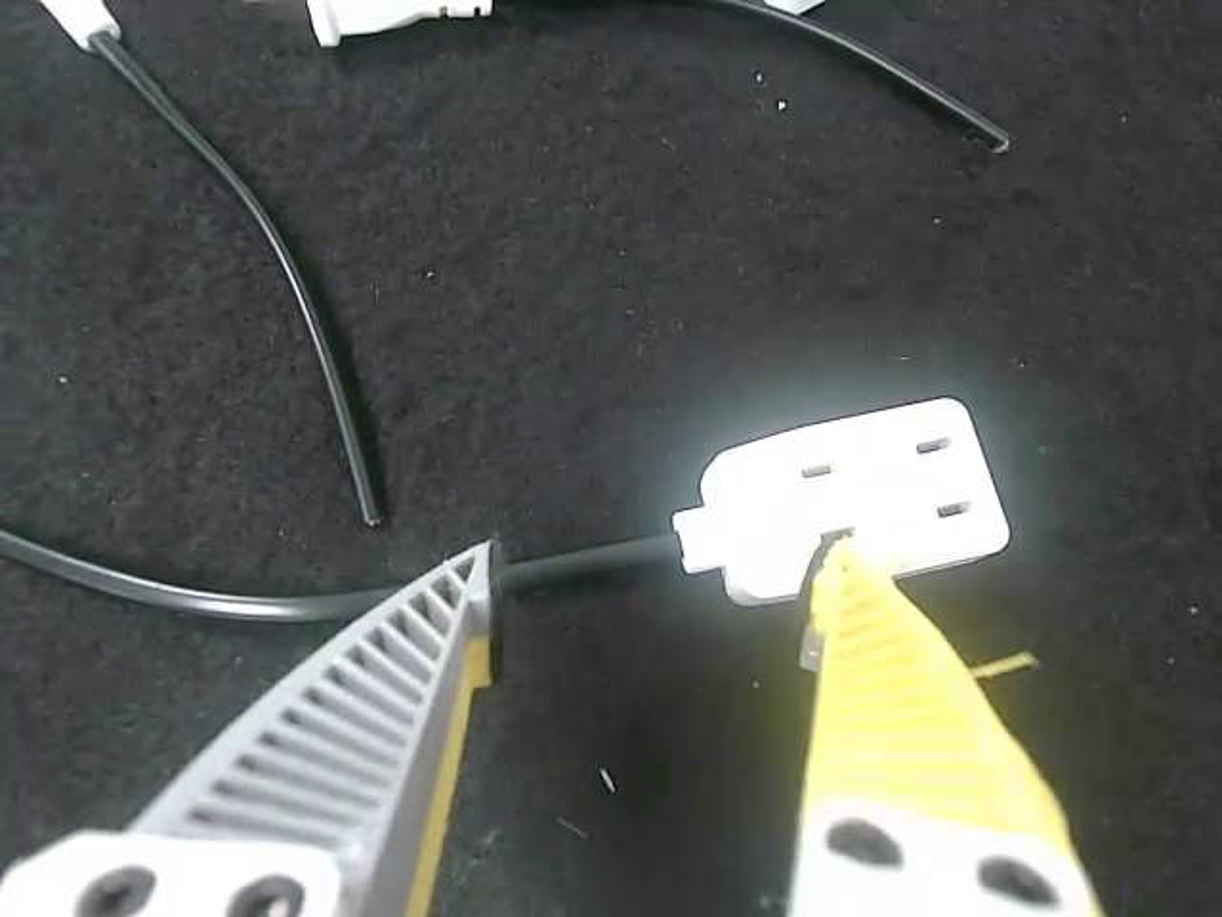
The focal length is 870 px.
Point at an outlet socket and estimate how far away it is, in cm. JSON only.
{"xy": [848, 499], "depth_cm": 15.1}
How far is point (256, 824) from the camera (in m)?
0.074
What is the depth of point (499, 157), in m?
0.190
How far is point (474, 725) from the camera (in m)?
0.152
